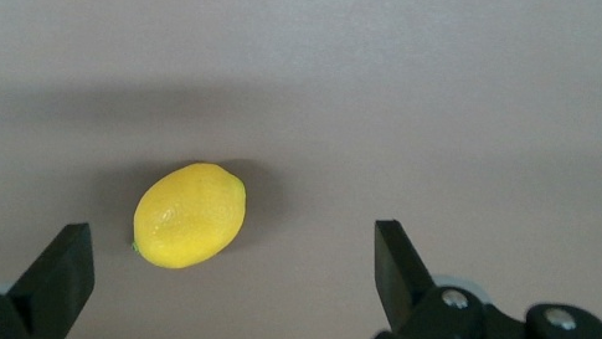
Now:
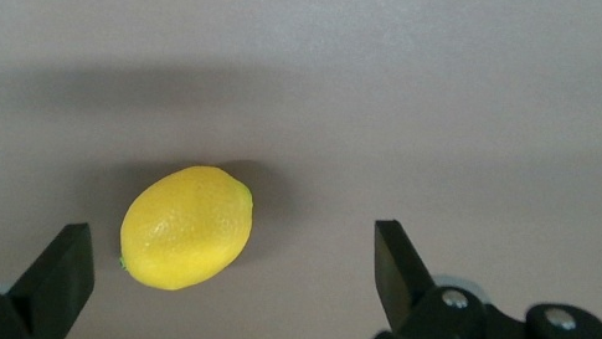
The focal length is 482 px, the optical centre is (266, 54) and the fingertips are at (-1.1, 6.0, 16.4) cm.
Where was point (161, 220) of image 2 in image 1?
[169, 207]
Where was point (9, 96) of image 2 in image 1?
[16, 109]
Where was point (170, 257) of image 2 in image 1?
[176, 238]
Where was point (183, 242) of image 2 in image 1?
[187, 225]
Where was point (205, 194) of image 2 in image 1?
[205, 186]
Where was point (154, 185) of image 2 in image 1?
[162, 179]
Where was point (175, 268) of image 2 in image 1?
[181, 248]
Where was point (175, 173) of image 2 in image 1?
[180, 169]
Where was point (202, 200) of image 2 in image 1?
[202, 191]
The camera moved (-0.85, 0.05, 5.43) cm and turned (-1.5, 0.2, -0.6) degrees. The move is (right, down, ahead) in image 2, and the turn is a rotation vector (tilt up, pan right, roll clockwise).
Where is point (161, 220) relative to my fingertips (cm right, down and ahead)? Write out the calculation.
Match in image 1: (169, 207)
Lens distortion: small
Without the rotation = (169, 207) rotated by (1.5, -0.2, 0.6) degrees = (166, 192)
Shift in y = 192 - 220 = -28 px
Pixels from centre = 192 - 54 = 138 px
Depth = (focal length * move down - pixels from centre * move ahead) / shift = (482 * 0.05 - 138 * 5.43) / (-28) = (24.1 - 749.34) / (-28) = -725.24 / (-28) = 25.9 cm
Right of the camera = (x - centre x) * depth / focal length = (161 - 266) * 25.9 / 482 = -5.6 cm
Down from the camera = (y - centre y) * depth / focal length = (220 - 54) * 25.9 / 482 = 8.9 cm
Offset = (right, down, depth) - fingertips = (-5.6, 8.9, 25.9) - (-1.1, 6.0, 16.4) = (-4.5, 2.9, 9.5) cm
Between the fingers? no
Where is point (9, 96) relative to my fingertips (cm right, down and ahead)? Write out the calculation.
Match in image 1: (16, 109)
Lens distortion: small
Without the rotation = (16, 109) rotated by (1.5, -0.2, 0.6) degrees = (14, 94)
Shift in x = 14 - 9 = 5 px, too small to triangulate
Depth by eye: about 31.9 cm
Right of the camera: about -17.2 cm
Down from the camera: about 2.8 cm
Offset = (right, down, depth) - fingertips = (-17.2, 2.8, 31.9) - (-1.1, 6.0, 16.4) = (-16.1, -3.2, 15.5) cm
Between the fingers? no
